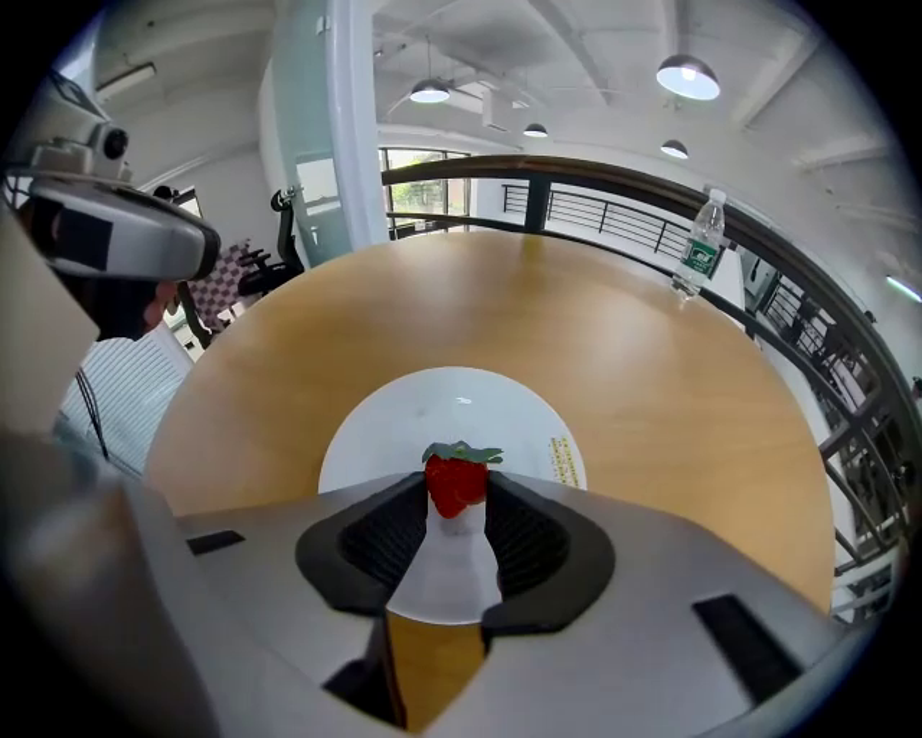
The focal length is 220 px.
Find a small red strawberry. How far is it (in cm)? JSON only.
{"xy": [458, 480], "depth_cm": 8.2}
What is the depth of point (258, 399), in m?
0.153
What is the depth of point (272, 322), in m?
0.248
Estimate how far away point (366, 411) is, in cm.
13.9
